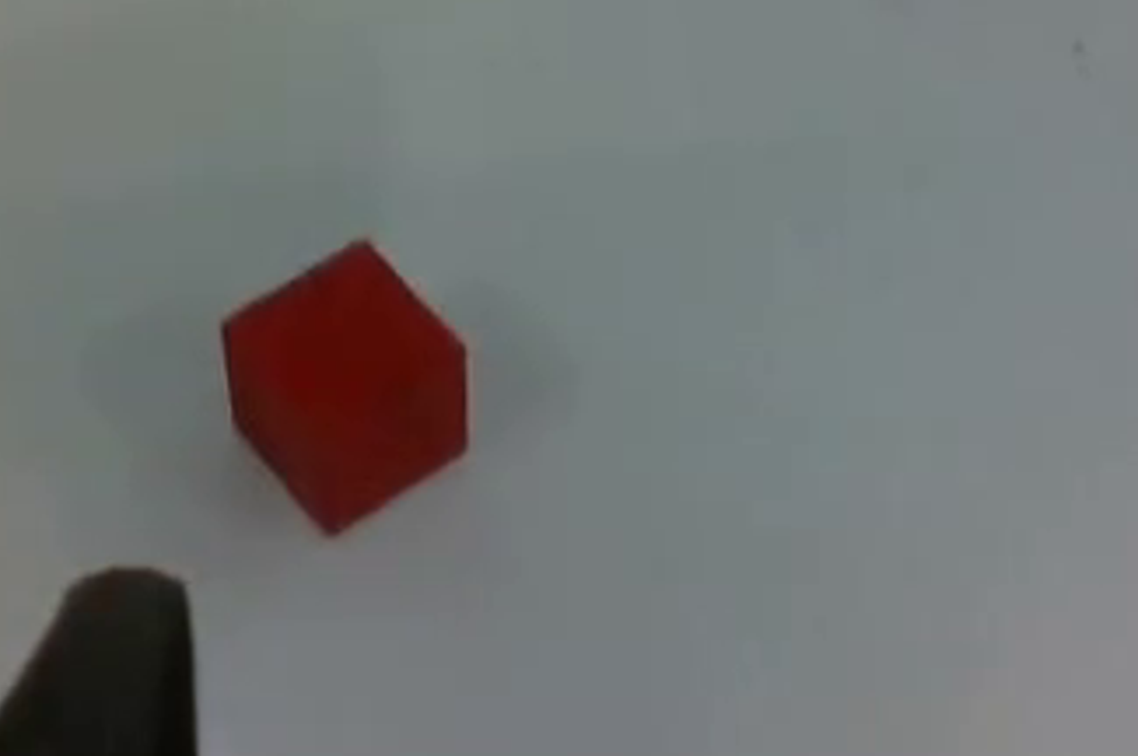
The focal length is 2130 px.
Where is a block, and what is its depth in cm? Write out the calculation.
Pixel: (344, 379)
Edge pixels: (286, 286), (412, 484)
Apparent size = √((412 − 286)² + (484 − 286)²) = 235 px
Actual size ≈ 6.6 cm
Distance = focal length × actual size / apparent size = 2130 × 6.6 / 235 = 59.8 cm
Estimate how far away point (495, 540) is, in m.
0.588
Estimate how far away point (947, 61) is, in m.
0.698
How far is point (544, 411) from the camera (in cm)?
61.5
